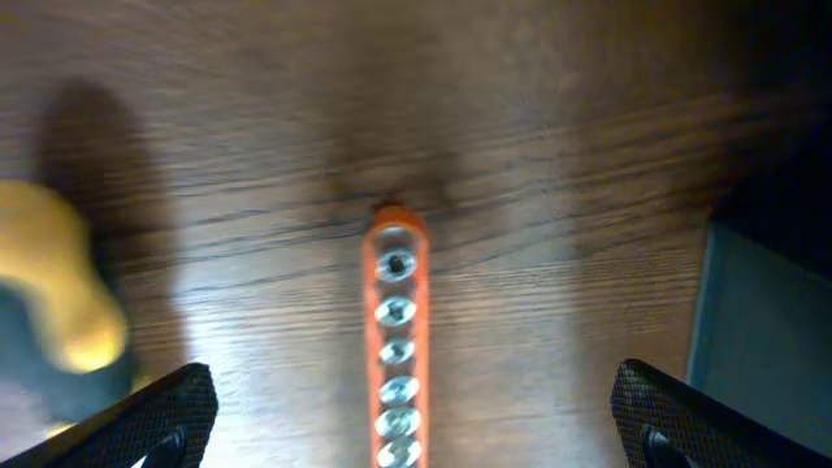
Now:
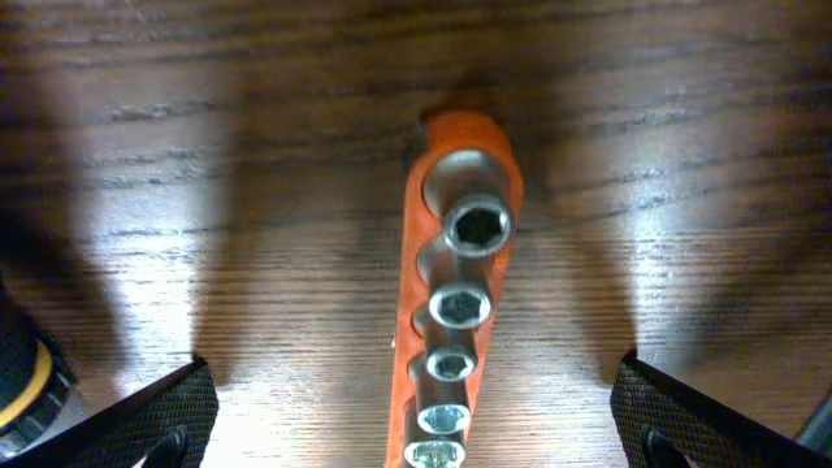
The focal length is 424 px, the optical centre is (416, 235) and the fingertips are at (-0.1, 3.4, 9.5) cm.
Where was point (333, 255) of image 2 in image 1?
[327, 294]
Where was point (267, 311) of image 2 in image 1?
[285, 336]
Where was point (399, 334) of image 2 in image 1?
[371, 341]
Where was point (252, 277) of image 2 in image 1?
[277, 312]
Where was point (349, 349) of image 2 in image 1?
[341, 362]
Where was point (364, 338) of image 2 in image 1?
[351, 353]
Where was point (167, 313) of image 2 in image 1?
[218, 343]
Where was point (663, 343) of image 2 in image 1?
[554, 344]
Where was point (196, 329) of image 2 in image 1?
[237, 353]
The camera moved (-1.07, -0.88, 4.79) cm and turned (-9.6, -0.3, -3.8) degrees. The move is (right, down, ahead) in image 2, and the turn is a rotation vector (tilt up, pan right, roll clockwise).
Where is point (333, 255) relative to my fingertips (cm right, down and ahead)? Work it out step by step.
Match in image 1: (327, 294)
Lens distortion: small
Without the rotation = (327, 294) rotated by (9.6, 0.3, 3.8) degrees = (329, 217)
Disparity in y = 217 - 255 = -38 px
Pixels from centre = 217 - 235 = -18 px
Depth = (focal length × move down - pixels from centre × move ahead) / disparity = (424 × (-0.88) - (-18) × 4.79) / (-38) = (-373.12 - (-86.22)) / (-38) = -286.9 / (-38) = 7.5 cm
Right of the camera = (x - centre x) × depth / focal length = (333 - 416) × 7.5 / 424 = -1.5 cm
Down from the camera = (y - centre y) × depth / focal length = (255 - 235) × 7.5 / 424 = 0.4 cm
Offset = (right, down, depth) - fingertips = (-1.5, 0.4, 7.5) - (-0.1, 3.4, 9.5) = (-1.4, -3.0, -2.0) cm
Is that point where the fingertips would close? no
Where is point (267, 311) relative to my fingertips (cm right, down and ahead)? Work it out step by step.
Match in image 1: (285, 336)
Lens distortion: small
Without the rotation = (285, 336) rotated by (9.6, 0.3, 3.8) degrees = (287, 255)
Disparity in y = 255 - 311 = -56 px
Pixels from centre = 255 - 235 = 20 px
Depth = (focal length × move down - pixels from centre × move ahead) / disparity = (424 × (-0.88) - 20 × 4.79) / (-56) = (-373.12 - 95.8) / (-56) = -468.92 / (-56) = 8.4 cm
Right of the camera = (x - centre x) × depth / focal length = (267 - 416) × 8.4 / 424 = -3.0 cm
Down from the camera = (y - centre y) × depth / focal length = (311 - 235) × 8.4 / 424 = 1.5 cm
Offset = (right, down, depth) - fingertips = (-3.0, 1.5, 8.4) - (-0.1, 3.4, 9.5) = (-2.9, -1.9, -1.1) cm
Is that point where the fingertips would close? no
